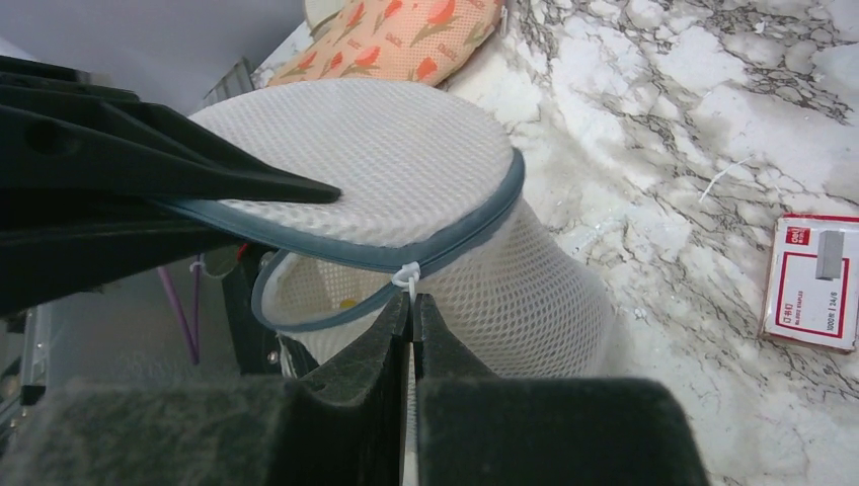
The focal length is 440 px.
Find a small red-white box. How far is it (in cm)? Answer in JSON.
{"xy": [812, 291], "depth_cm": 22.8}
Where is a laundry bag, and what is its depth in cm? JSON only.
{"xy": [431, 222], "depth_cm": 15.0}
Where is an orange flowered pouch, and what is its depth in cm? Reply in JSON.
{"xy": [395, 39], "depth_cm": 41.7}
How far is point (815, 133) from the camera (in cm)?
26.3
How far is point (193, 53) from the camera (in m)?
0.633
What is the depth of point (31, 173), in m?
0.101
